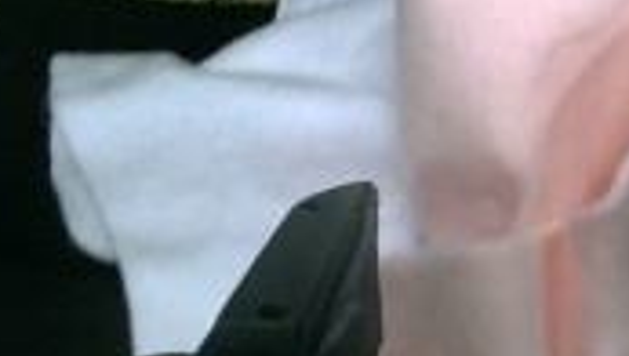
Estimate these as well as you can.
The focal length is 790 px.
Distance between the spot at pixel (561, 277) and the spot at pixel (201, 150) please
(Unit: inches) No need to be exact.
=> Straight-line distance, the spot at pixel (561, 277) to the spot at pixel (201, 150): 3in.
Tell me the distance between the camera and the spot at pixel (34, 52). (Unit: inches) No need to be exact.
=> The depth of the spot at pixel (34, 52) is 6in.
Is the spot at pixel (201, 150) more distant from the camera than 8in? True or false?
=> false
